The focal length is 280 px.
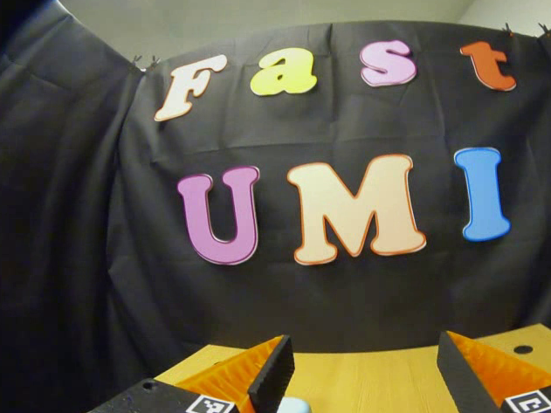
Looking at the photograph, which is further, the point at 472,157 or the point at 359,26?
the point at 359,26

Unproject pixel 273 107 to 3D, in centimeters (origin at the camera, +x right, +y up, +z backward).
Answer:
(-2.3, 35.0, -83.9)

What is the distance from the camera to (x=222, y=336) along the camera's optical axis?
0.817 metres

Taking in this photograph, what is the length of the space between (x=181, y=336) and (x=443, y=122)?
117.2 centimetres

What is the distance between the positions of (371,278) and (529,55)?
1.141 meters

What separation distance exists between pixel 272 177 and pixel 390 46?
2.126ft

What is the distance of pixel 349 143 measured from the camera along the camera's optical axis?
0.741 meters

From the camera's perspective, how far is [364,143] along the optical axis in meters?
0.728

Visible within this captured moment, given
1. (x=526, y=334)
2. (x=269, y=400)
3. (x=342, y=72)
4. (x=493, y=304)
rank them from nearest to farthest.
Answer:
(x=269, y=400), (x=526, y=334), (x=493, y=304), (x=342, y=72)

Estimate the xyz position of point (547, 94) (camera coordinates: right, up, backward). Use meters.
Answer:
(0.885, 0.485, -0.548)

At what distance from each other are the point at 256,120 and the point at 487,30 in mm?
982

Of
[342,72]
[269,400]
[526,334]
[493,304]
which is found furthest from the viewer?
[342,72]

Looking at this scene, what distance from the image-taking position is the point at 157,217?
0.910m

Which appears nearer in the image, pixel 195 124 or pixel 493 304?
pixel 493 304

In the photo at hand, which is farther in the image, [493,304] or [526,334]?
[493,304]

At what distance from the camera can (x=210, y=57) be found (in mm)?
992

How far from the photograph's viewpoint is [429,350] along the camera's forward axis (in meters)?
0.545

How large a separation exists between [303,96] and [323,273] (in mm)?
606

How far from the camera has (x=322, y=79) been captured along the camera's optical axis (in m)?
0.811

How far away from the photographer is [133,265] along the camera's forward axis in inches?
36.52

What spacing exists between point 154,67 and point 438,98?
3.996 ft

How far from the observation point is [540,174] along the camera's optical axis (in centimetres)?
55.7

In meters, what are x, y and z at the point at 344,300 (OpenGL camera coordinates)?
(0.176, -0.293, -0.706)
